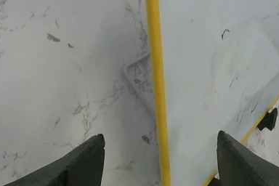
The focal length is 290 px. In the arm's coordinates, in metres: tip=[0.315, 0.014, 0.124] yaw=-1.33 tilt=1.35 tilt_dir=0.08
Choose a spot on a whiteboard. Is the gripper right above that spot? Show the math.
Whiteboard: pixel (228, 54)
Going straight down, the gripper lands at: (79, 174)
Offset right in the image ≈ 0.078 m
Offset up in the image ≈ 0.093 m
Image right, in the arm's axes = (cos(yaw), sin(yaw)) = (cos(-1.33), sin(-1.33)) = (0.238, -0.971)
Image up, in the arm's axes = (-sin(yaw), cos(yaw)) = (0.971, 0.238)
Move = offset right × image right + offset up × image up = 0.078 × (0.238, -0.971) + 0.093 × (0.971, 0.238) = (0.109, -0.054) m
New position = tip + move = (0.315, 0.014) + (0.109, -0.054) = (0.424, -0.040) m
Distance to move = √(0.109² + (-0.054)²) = 0.122 m
Lined up (within 0.02 m)? 0.122 ≥ 0.02, so no
